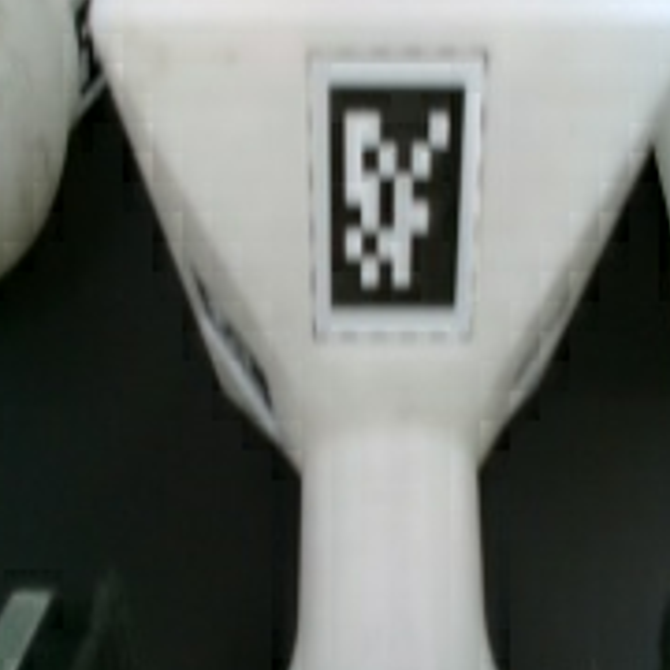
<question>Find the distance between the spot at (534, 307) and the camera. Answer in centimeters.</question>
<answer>Around 9.1cm.</answer>
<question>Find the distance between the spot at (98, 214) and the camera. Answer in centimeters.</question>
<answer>Around 18.5cm.</answer>
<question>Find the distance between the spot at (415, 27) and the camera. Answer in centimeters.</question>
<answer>Around 8.0cm.</answer>
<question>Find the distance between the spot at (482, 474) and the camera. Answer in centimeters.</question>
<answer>Around 14.9cm.</answer>
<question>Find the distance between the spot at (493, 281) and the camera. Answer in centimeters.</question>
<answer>Around 9.0cm.</answer>
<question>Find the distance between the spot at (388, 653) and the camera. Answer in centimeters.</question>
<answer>Around 8.8cm.</answer>
